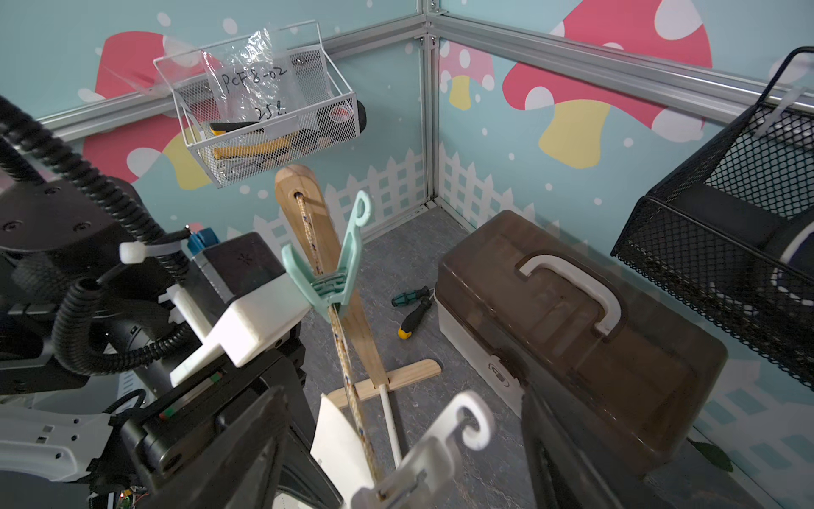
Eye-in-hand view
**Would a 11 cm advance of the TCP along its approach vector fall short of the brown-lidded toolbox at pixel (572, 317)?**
Yes.

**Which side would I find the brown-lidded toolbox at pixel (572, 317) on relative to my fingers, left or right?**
Right, that's it.

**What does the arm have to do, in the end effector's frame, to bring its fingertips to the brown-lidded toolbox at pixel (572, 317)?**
Move 21.6 cm to the right, 14.7 cm down and 22.4 cm forward.

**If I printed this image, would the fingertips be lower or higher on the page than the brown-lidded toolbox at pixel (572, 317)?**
The fingertips are lower in the image.

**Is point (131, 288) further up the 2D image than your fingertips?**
Yes.

